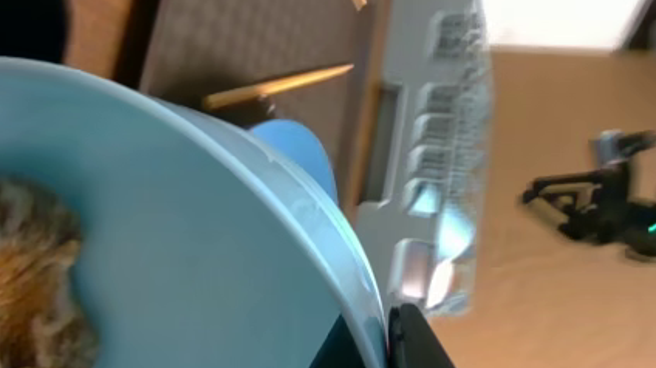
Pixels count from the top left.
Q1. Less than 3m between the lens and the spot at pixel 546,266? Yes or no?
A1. yes

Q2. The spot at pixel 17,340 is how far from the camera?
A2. ~13.6cm

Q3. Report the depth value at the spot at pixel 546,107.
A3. ~105.4cm

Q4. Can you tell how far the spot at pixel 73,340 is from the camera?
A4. ~13.9cm

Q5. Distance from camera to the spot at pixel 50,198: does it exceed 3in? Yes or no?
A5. yes

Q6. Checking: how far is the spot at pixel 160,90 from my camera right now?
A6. ~26.5cm

